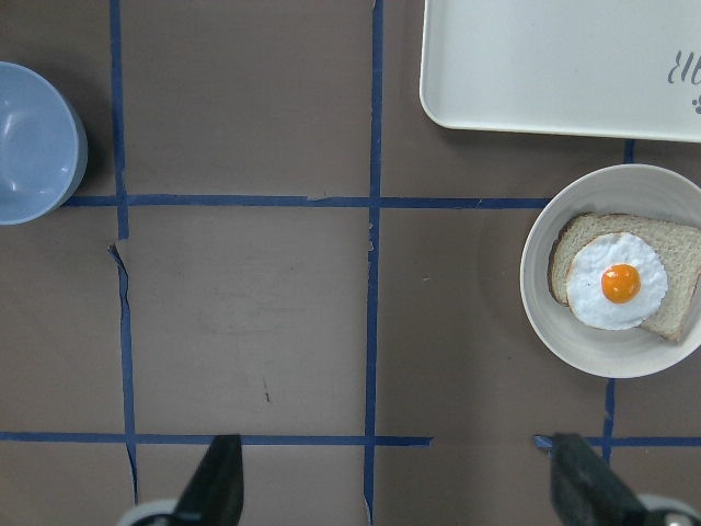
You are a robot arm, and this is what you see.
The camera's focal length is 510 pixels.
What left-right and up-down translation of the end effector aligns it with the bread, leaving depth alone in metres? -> right by 0.287 metres, then up by 0.046 metres
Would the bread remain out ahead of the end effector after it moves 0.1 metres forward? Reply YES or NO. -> YES
